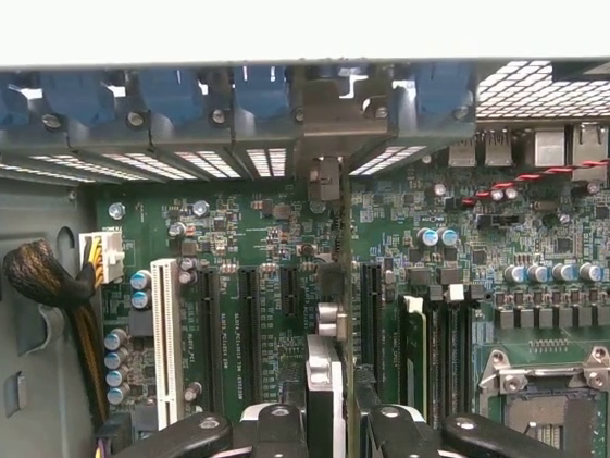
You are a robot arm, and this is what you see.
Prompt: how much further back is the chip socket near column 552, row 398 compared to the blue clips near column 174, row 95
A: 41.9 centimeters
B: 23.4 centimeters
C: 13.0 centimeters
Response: C

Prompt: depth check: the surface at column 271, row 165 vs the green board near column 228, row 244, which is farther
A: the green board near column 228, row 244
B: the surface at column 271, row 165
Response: A

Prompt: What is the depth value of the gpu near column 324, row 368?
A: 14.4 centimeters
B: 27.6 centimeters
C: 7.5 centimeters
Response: A

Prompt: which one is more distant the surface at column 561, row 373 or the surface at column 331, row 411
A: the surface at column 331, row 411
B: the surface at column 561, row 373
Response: B

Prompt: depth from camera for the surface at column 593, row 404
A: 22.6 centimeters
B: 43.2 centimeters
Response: A

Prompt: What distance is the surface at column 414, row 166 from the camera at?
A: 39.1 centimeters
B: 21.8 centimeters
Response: B

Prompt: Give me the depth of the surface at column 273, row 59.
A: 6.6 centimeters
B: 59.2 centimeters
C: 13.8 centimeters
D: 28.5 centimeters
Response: A

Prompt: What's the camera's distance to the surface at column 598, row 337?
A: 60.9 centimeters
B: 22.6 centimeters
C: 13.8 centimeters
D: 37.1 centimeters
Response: B

